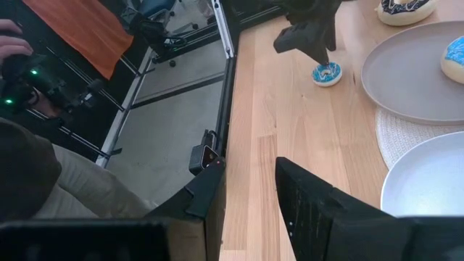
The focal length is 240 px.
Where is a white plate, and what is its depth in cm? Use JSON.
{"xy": [423, 189], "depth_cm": 26.0}
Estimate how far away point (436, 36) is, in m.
0.361
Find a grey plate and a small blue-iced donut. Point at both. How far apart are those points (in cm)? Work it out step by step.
Grey plate: pixel (408, 86), depth ~ 34.0 cm
Small blue-iced donut: pixel (326, 72), depth ~ 40.9 cm
Difference in the image plane ~ 10.0 cm
Depth difference = 40.9 - 34.0 = 6.9 cm
Total distance = sqrt(difference in the image plane**2 + depth difference**2) = sqrt(10.0**2 + 6.9**2) = 12.1 cm
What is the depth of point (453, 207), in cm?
24.1
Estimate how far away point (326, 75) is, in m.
0.406
